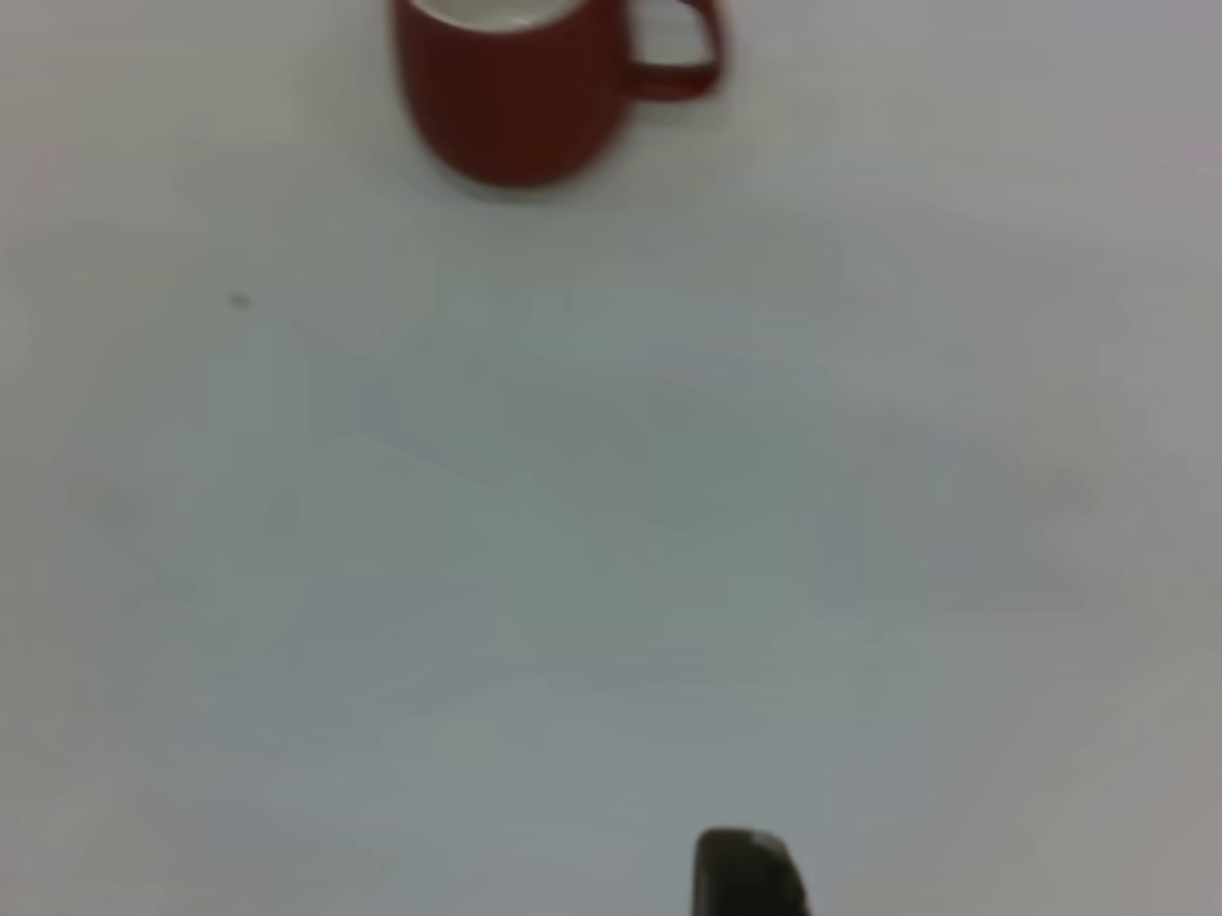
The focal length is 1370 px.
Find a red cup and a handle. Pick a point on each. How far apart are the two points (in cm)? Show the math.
Red cup: pixel (518, 88), depth ≈ 46.1 cm
Handle: pixel (653, 79), depth ≈ 49.8 cm
Gap in the image plane ≈ 5.2 cm
Depth gap = 49.8 − 46.1 = 3.7 cm
Straight-line distance = √(gap in the image plane² + depth gap²) = √(5.2² + 3.7²) = 6.4 cm
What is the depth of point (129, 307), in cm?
50.7
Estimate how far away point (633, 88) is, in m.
0.498
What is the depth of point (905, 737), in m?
0.419
